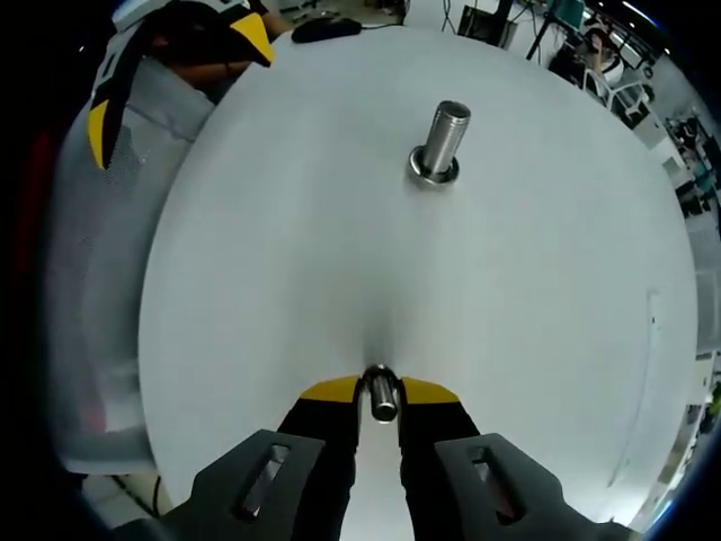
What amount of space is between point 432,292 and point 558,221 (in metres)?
0.138

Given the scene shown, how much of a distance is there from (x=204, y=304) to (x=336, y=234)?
0.358 ft

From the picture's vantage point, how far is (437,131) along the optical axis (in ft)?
0.372

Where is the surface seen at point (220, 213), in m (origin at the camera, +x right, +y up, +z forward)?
(-0.118, 0.049, 0.158)

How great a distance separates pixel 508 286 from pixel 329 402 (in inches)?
5.26

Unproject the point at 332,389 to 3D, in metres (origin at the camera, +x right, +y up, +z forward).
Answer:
(-0.015, -0.048, 0.092)

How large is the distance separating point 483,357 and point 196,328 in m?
0.200

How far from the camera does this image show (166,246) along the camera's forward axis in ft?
0.504

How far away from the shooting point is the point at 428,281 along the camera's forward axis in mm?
145

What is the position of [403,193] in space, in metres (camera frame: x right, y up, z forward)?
(0.024, 0.057, 0.159)

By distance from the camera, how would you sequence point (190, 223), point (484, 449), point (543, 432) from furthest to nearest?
point (190, 223), point (543, 432), point (484, 449)

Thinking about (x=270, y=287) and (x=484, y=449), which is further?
(x=270, y=287)

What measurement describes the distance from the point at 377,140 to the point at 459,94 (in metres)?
0.125

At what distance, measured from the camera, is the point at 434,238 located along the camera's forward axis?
15.1 centimetres

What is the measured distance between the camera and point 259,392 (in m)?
0.129

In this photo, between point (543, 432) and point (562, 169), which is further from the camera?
point (562, 169)

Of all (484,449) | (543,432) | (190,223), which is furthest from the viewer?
(190,223)

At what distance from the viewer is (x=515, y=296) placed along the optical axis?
0.468 ft

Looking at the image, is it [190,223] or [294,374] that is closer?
[294,374]

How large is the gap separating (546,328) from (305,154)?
0.227 meters

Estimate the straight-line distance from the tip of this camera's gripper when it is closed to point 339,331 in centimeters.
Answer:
3.8

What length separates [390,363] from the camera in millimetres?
134

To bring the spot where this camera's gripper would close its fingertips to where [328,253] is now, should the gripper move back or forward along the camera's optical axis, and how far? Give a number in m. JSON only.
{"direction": "forward", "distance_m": 0.024}

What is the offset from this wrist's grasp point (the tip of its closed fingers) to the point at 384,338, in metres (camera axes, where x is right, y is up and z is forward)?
(0.005, 0.024, 0.012)

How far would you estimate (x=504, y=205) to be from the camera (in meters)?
0.157

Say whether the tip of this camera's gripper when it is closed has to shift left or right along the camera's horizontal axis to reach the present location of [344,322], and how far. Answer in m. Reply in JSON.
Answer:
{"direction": "left", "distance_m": 0.019}

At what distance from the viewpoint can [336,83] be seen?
19.1 centimetres
